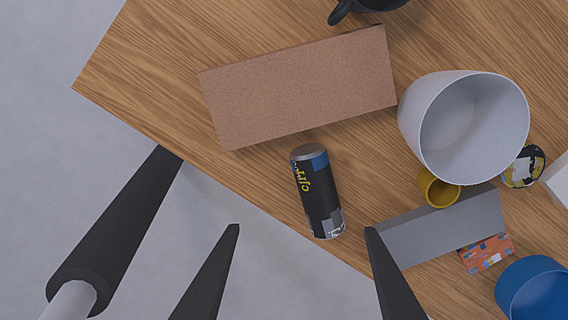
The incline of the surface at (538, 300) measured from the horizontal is 0°.
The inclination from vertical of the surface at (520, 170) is 90°.
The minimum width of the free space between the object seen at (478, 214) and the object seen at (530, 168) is 0.015m.
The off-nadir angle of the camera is 20°.
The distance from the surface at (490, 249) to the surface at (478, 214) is 0.086m.
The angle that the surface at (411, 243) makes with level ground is 0°.
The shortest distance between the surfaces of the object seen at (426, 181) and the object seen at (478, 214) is 0.018m.
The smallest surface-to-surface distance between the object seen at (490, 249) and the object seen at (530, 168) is 0.073m.
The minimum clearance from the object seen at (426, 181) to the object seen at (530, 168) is 0.083m.
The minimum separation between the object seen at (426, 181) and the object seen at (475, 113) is 0.011m.
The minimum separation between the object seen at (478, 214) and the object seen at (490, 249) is 0.009m.
